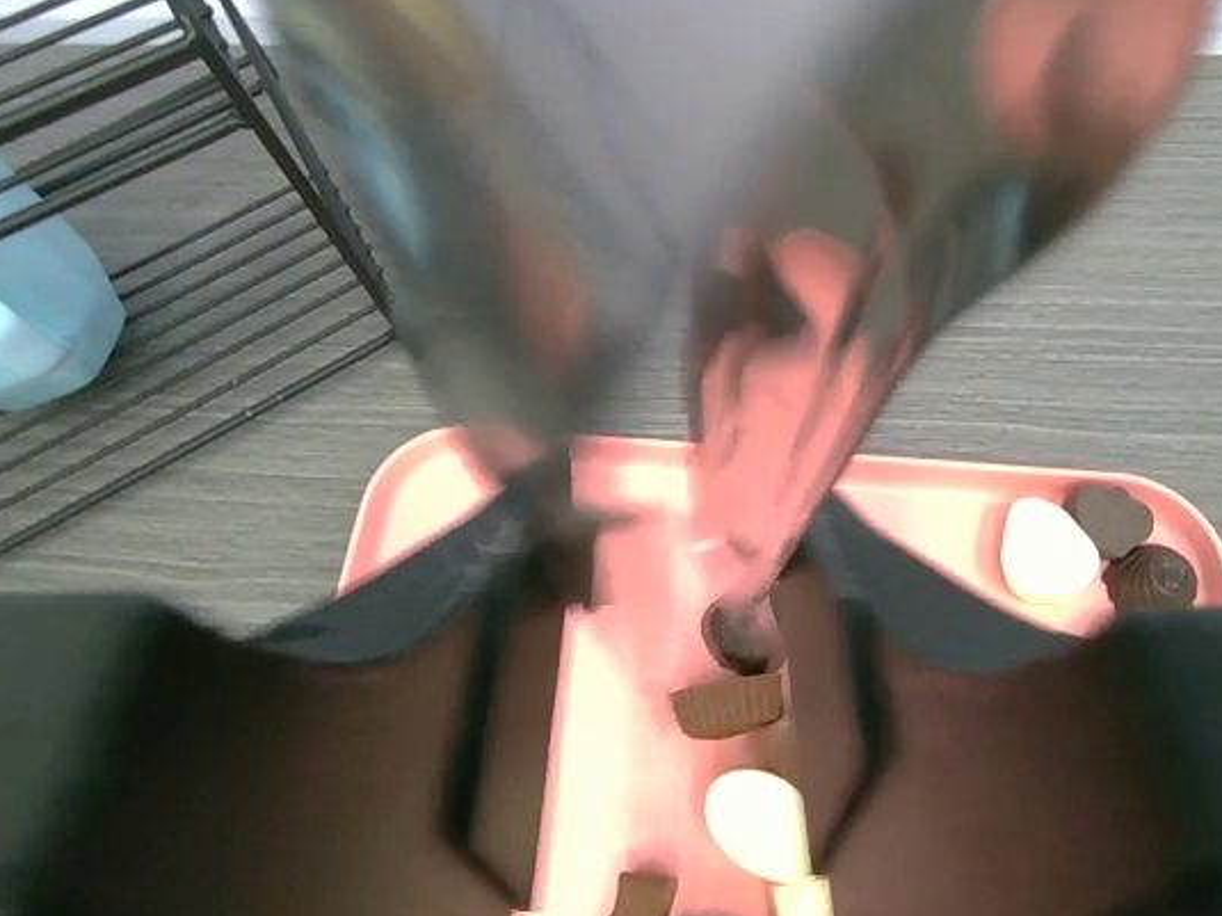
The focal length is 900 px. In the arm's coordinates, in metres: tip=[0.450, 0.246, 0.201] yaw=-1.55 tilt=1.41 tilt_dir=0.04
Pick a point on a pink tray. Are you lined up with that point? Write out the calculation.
Pink tray: at (629, 780)
Going straight down, the gripper lands at: (726, 683)
Offset right in the picture ≈ -0.033 m
Offset up in the picture ≈ -0.027 m
Picture right, in the arm's axes = (cos(yaw), sin(yaw)) = (cos(-1.55), sin(-1.55)) = (0.021, -1.000)
Picture up, in the arm's axes = (-sin(yaw), cos(yaw)) = (1.000, 0.021)
Move = offset right · picture right + offset up · picture up = -0.033 · (0.021, -1.000) + (-0.027) · (1.000, 0.021) = (-0.028, 0.032) m
Goal = tip + move = (0.450, 0.246) + (-0.028, 0.032) = (0.422, 0.278) m
Length of the move = √((-0.028)² + 0.032²) = 0.043 m
Lined up (within 0.02 m)? 0.043 ≥ 0.02, so no
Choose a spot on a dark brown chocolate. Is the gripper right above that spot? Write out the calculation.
Dark brown chocolate: at (1111, 517)
Going straight down, the gripper lands at: (726, 683)
Offset right in the picture ≈ 0.132 m
Offset up in the picture ≈ 0.053 m
Picture right, in the arm's axes = (cos(yaw), sin(yaw)) = (cos(-1.55), sin(-1.55)) = (0.021, -1.000)
Picture up, in the arm's axes = (-sin(yaw), cos(yaw)) = (1.000, 0.021)
Move = offset right · picture right + offset up · picture up = 0.132 · (0.021, -1.000) + 0.053 · (1.000, 0.021) = (0.056, -0.131) m
Goal = tip + move = (0.450, 0.246) + (0.056, -0.131) = (0.506, 0.115) m
Length of the move = √(0.056² + (-0.131)²) = 0.142 m
Lined up (within 0.02 m)? 0.142 ≥ 0.02, so no
